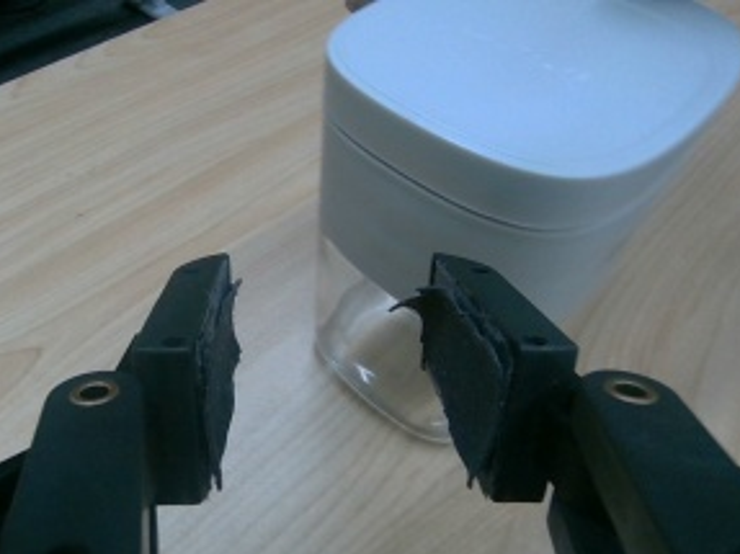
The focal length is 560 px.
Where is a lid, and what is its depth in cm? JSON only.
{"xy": [532, 104], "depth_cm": 10.7}
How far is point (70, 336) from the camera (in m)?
0.218
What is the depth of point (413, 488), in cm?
18.0
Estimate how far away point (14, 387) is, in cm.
20.4
